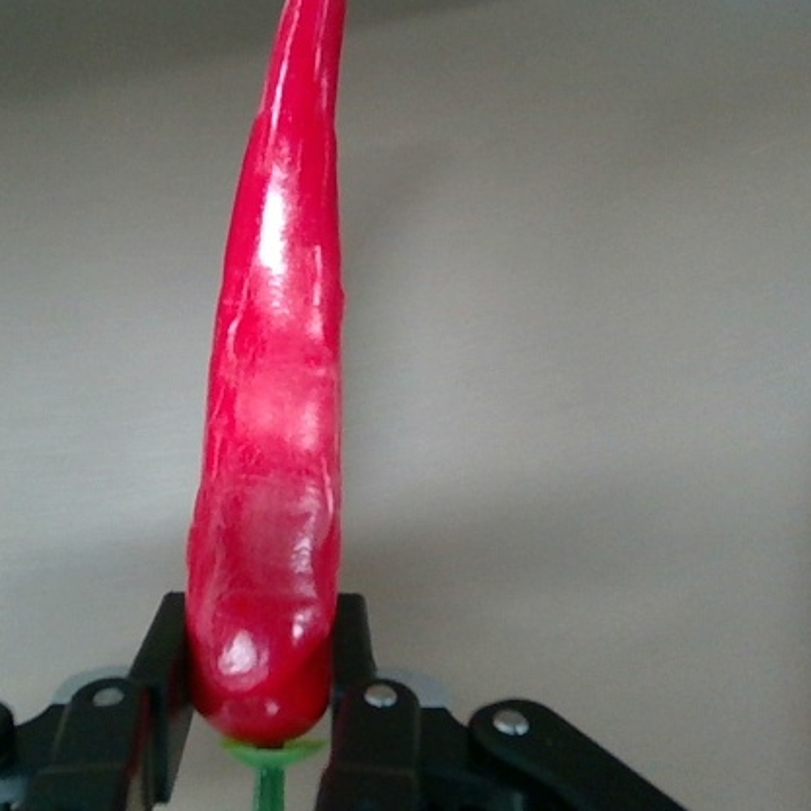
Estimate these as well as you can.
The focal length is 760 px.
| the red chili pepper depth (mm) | 137 |
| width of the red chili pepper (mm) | 25 |
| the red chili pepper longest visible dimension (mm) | 146 |
